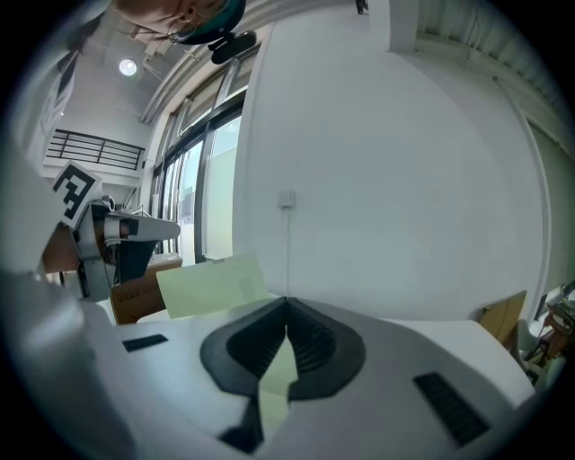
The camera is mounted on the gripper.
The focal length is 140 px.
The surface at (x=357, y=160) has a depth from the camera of 20.9 in.
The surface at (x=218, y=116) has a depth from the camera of 53.1 in.
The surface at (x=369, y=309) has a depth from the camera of 19.7 in.
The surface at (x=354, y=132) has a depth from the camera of 20.8 in.
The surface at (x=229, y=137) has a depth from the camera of 54.0 in.
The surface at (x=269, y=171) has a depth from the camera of 28.3 in.
